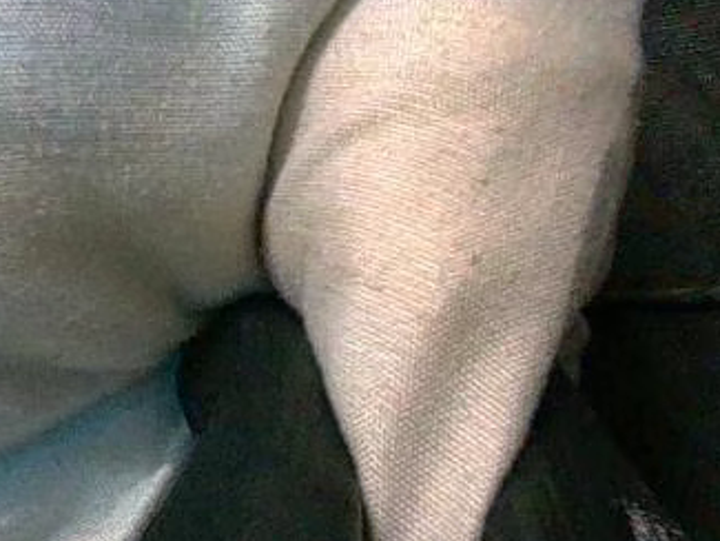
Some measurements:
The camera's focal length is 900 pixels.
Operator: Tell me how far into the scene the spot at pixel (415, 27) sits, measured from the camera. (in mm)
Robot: Roughly 72 millimetres from the viewpoint.
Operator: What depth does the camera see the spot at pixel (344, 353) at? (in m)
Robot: 0.067 metres from the camera.
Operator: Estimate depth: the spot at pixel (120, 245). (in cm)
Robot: Approximately 7.2 centimetres.
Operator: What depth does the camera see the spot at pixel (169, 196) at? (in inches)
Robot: About 2.8 inches.
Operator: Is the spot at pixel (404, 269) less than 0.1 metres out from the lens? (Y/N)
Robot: Y
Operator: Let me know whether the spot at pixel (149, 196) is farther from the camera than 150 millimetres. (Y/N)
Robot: N
